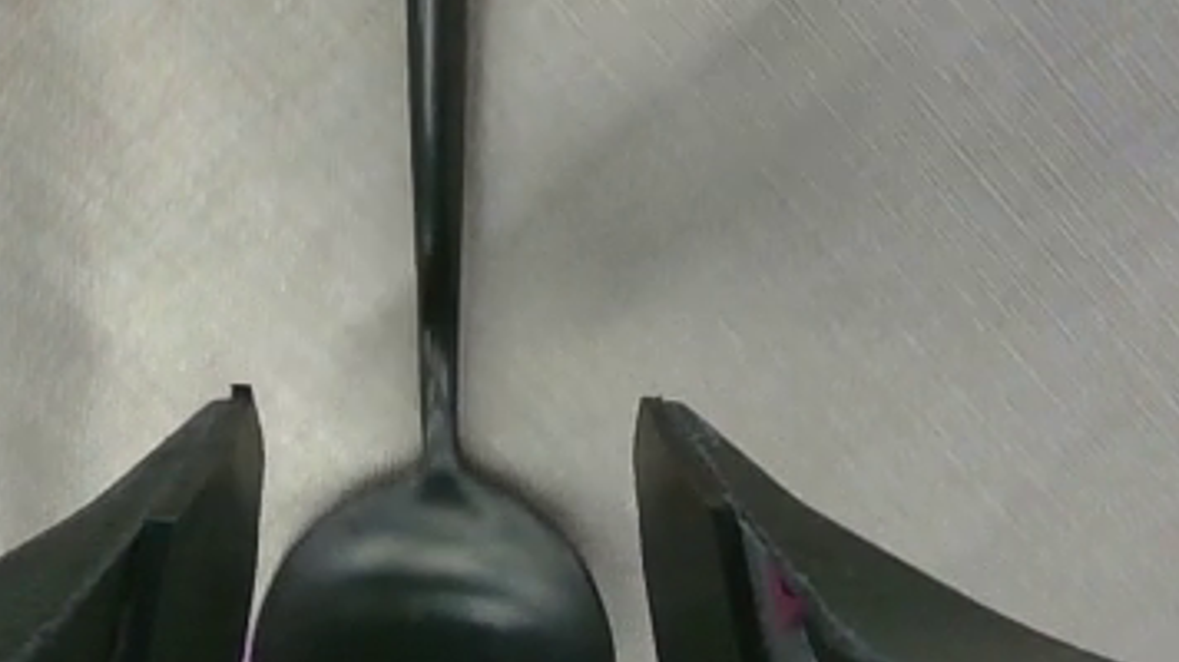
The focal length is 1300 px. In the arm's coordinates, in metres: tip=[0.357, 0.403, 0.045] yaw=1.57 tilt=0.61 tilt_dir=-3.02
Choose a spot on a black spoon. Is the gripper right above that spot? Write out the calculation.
Black spoon: at (428, 657)
Spot straight below the gripper: (464, 365)
Gap right in the image ≈ -0.004 m
Gap up in the image ≈ -0.035 m
Image right, in the arm's axes = (cos(yaw), sin(yaw)) = (cos(1.57), sin(1.57)) = (0.001, 1.000)
Image up, in the arm's axes = (-sin(yaw), cos(yaw)) = (-1.000, 0.001)
Move = gap right × image right + gap up × image up = -0.004 × (0.001, 1.000) + (-0.035) × (-1.000, 0.001) = (0.035, -0.004) m
Goal = tip + move = (0.357, 0.403) + (0.035, -0.004) = (0.392, 0.399) m
Distance to move = √(0.035² + (-0.004)²) = 0.035 m
Lined up (within 0.02 m)? 0.035 ≥ 0.02, so no
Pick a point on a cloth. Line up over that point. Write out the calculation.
Cloth: at (1005, 100)
Spot straight below the gripper: (464, 365)
Gap right in the image ≈ 0.067 m
Gap up in the image ≈ 0.035 m
Image right, in the arm's axes = (cos(yaw), sin(yaw)) = (cos(1.57), sin(1.57)) = (0.001, 1.000)
Image up, in the arm's axes = (-sin(yaw), cos(yaw)) = (-1.000, 0.001)
Move = gap right × image right + gap up × image up = 0.067 × (0.001, 1.000) + 0.035 × (-1.000, 0.001) = (-0.035, 0.067) m
Goal = tip + move = (0.357, 0.403) + (-0.035, 0.067) = (0.322, 0.470) m
Distance to move = √((-0.035)² + 0.067²) = 0.076 m
Lined up before moving (within 0.02 m)? 0.076 ≥ 0.02, so no
